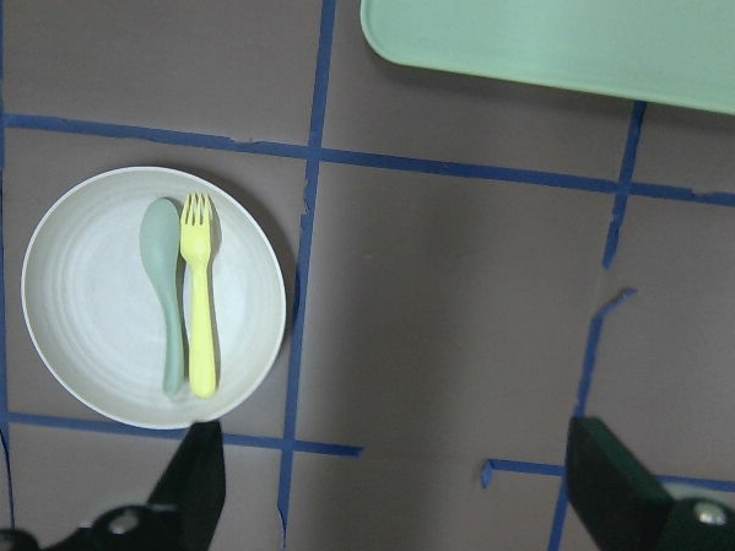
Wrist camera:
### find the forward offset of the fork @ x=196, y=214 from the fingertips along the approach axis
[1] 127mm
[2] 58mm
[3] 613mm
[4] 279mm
[4] 279mm

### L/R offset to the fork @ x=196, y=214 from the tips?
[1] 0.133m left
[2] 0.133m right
[1] 0.133m left

